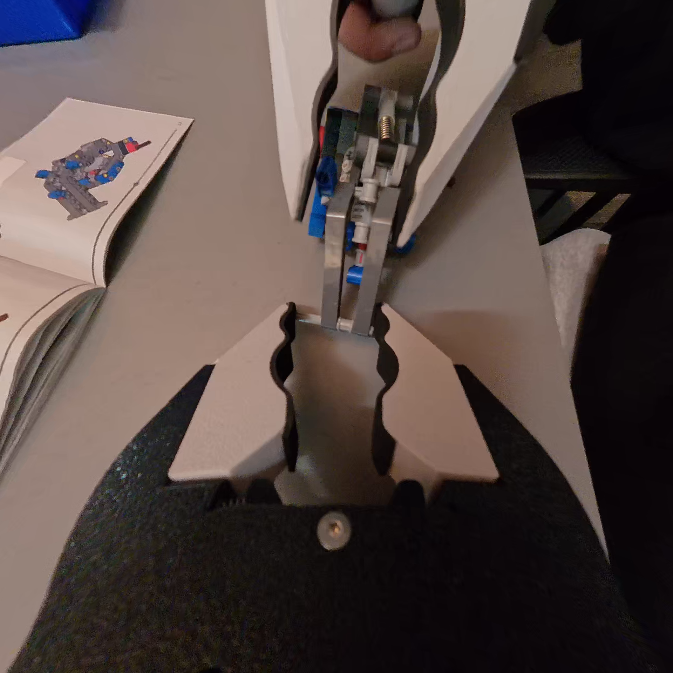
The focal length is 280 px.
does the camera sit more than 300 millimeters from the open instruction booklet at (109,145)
No.
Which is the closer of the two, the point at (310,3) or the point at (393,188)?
The point at (310,3).
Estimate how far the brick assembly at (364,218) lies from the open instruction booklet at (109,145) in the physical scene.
197 millimeters.
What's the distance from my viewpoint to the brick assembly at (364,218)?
121 millimeters.
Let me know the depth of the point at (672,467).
126 millimeters.
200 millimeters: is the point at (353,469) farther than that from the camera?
No.
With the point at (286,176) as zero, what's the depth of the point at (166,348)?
52 millimeters.
